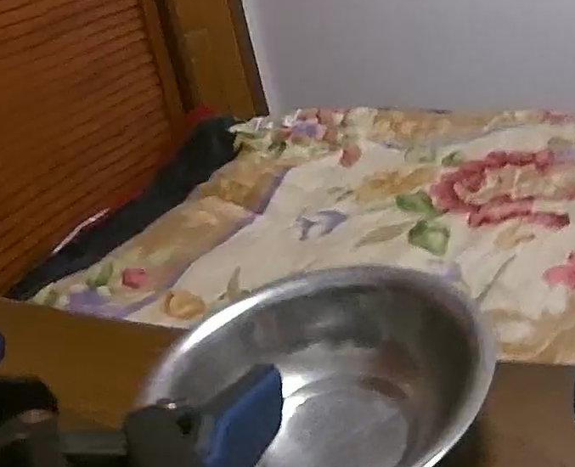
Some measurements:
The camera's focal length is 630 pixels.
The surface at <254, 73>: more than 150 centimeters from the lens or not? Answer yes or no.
Yes

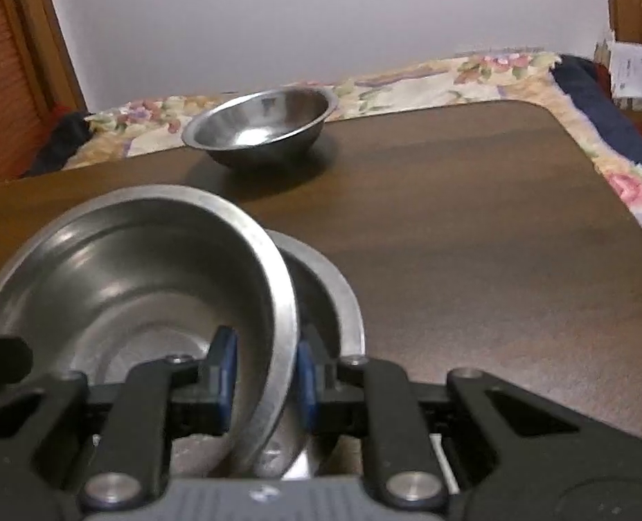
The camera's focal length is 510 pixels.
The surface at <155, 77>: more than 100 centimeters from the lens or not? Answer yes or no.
Yes

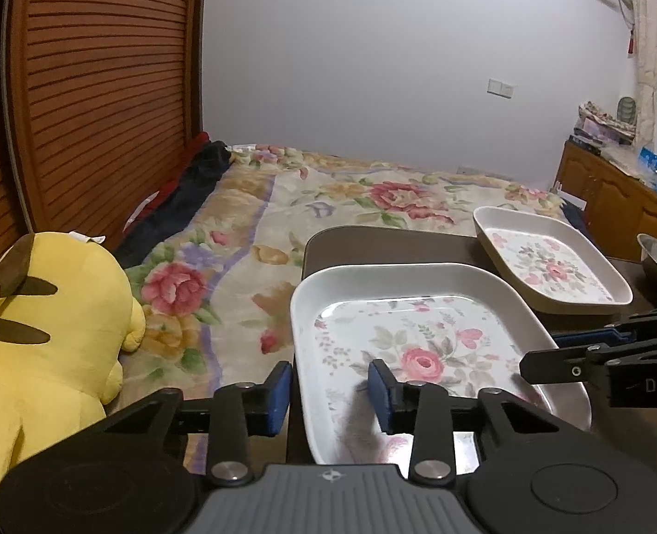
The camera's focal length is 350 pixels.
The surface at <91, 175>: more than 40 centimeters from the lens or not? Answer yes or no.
Yes

